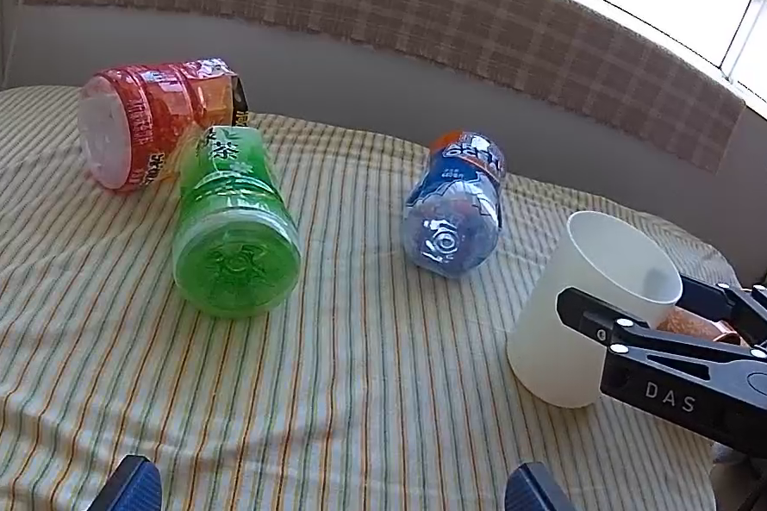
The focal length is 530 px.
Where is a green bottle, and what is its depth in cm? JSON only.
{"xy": [237, 250], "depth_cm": 24.8}
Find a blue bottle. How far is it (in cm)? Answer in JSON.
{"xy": [452, 211], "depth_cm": 30.3}
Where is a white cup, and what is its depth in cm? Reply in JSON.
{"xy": [539, 352], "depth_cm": 27.3}
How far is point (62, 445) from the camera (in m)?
0.198
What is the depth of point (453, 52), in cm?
50.0
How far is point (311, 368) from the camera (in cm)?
26.2
